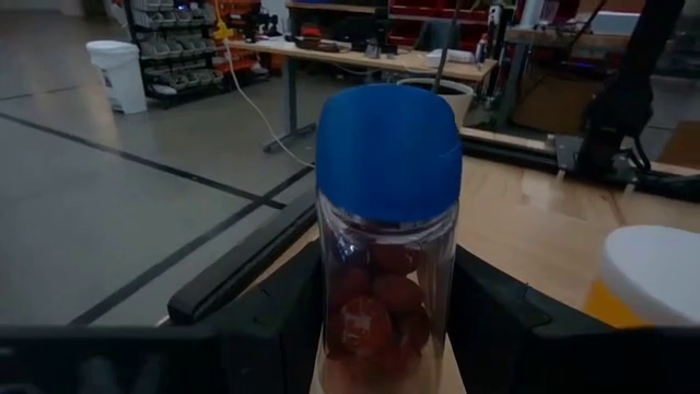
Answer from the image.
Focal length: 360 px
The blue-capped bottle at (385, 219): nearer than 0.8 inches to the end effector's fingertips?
no
